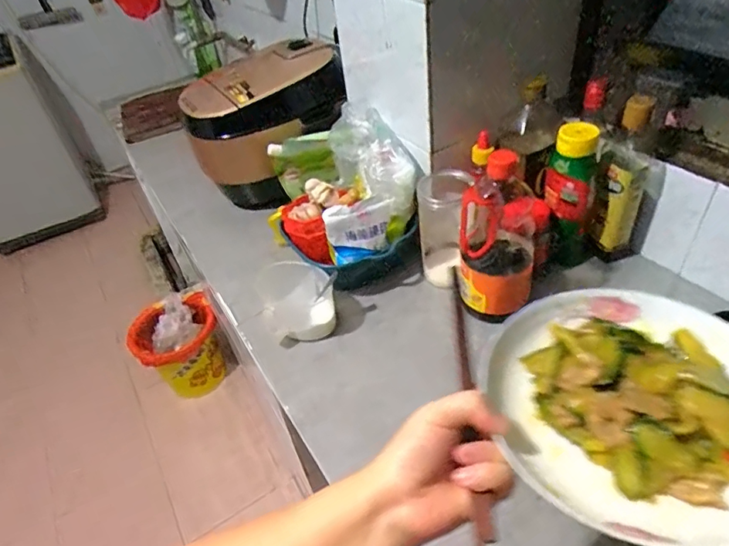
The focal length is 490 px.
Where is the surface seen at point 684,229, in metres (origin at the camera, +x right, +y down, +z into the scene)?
(0.451, -0.062, 0.696)

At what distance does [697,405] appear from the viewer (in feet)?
1.041

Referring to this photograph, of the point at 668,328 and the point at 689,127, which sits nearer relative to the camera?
the point at 668,328

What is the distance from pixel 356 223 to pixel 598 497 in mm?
490

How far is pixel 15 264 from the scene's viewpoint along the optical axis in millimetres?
2021

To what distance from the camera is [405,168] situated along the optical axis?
2.361 feet

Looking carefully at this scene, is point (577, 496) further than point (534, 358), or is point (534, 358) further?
point (534, 358)

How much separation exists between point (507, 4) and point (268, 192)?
0.544 m

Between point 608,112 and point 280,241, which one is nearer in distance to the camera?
point 608,112

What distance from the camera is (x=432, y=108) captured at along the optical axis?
0.670 m

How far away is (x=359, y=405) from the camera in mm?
663

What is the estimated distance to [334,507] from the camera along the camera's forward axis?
12.81 inches

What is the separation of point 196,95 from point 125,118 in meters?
0.649

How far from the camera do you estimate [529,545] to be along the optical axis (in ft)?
1.666

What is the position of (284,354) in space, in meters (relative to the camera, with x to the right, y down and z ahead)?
(-0.119, 0.121, 0.735)

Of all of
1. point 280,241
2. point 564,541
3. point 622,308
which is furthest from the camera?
point 280,241

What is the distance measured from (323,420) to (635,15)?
0.655 meters

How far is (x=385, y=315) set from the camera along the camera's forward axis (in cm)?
76.7

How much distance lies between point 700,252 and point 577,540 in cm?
43.6

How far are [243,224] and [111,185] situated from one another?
1.756 metres

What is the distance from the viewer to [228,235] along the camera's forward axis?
38.24 inches

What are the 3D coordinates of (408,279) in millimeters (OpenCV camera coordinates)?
(72, 11, 816)

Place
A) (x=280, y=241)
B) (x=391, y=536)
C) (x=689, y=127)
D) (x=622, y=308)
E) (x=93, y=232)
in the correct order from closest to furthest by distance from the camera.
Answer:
(x=391, y=536) → (x=622, y=308) → (x=689, y=127) → (x=280, y=241) → (x=93, y=232)
